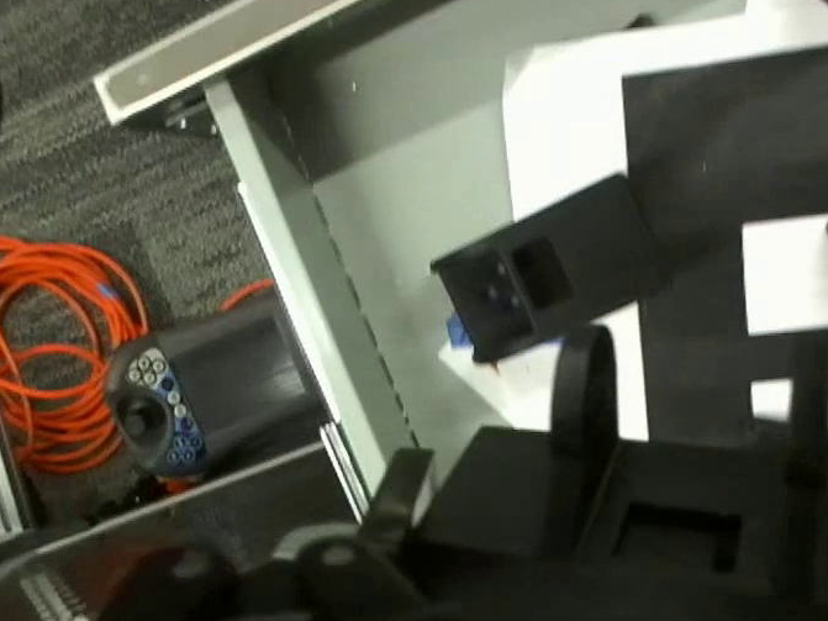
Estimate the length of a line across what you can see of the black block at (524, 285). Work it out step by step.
Physical size ~ 7.8 cm
Opposite edges: (458, 317), (644, 228)
Size in pixels = sqrt((644 - 458)**2 + (317 - 228)**2) = 206 px
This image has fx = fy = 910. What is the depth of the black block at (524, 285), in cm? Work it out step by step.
Depth = focal length * physical size / size in pixels = 910 * 7.8 / 206 = 34.5 cm
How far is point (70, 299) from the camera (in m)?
1.19
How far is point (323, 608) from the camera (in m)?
0.12
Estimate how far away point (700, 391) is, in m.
0.37
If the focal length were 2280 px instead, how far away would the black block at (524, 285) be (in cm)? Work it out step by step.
Depth = focal length * physical size / size in pixels = 2280 * 7.8 / 206 = 86.3 cm
